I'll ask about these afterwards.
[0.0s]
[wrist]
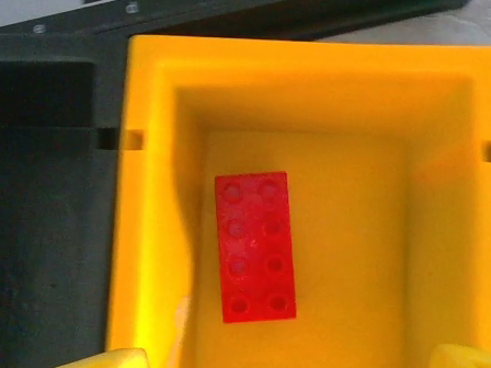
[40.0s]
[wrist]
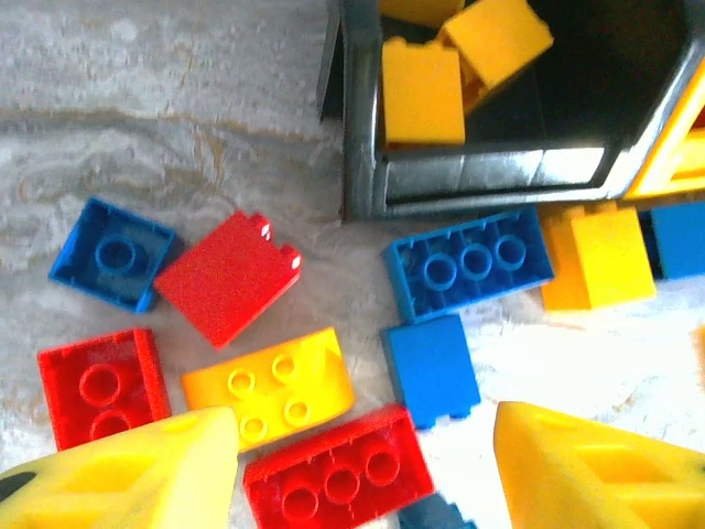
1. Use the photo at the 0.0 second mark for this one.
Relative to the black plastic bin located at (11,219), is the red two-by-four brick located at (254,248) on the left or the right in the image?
right
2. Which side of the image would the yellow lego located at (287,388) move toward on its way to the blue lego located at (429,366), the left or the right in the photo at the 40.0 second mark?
right
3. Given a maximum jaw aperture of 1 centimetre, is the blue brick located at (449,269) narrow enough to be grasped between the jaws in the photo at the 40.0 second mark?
No.
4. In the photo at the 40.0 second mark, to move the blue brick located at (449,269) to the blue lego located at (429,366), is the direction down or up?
down
